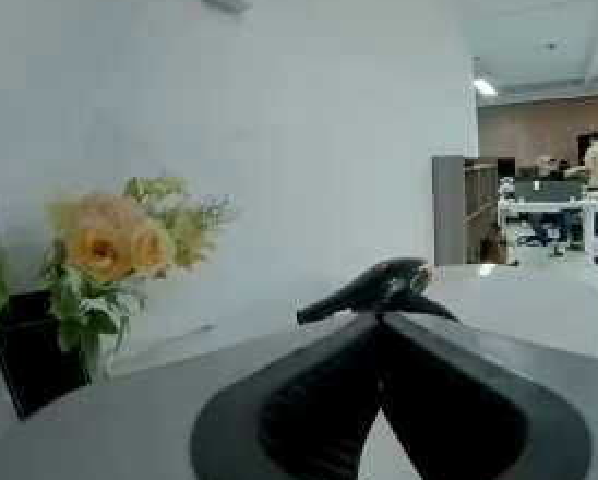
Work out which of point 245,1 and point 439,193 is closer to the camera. Point 245,1
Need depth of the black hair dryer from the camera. 21.2 inches
